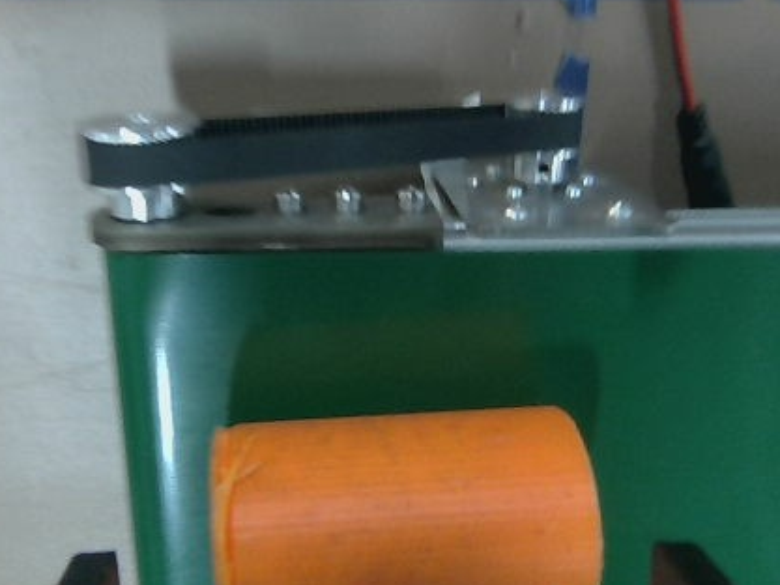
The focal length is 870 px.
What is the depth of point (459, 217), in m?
0.208
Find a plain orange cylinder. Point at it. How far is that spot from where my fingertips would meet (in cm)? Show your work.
Where the fingertips would meet: pixel (377, 566), depth ≈ 16.0 cm
Plain orange cylinder: pixel (410, 513), depth ≈ 18.6 cm
Ahead = object depth − fingertip depth = 18.6 − 16.0 = 2.6 cm
Right of the fingertips ≈ 0.9 cm
Down from the fingertips ≈ -0.2 cm
Distance = √(ahead² + right² + down²) = √(2.6² + 0.9² + (-0.2)²) = 2.8 cm
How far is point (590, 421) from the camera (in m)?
0.213
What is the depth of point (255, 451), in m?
0.194
